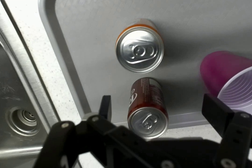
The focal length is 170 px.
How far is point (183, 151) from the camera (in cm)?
8.5
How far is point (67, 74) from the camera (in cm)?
30.8
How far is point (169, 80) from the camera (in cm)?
31.1
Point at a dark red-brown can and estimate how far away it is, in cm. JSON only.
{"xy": [146, 100], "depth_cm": 23.1}
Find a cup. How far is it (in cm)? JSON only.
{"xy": [226, 72], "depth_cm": 19.8}
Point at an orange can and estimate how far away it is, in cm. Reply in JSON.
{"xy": [139, 48], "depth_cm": 18.9}
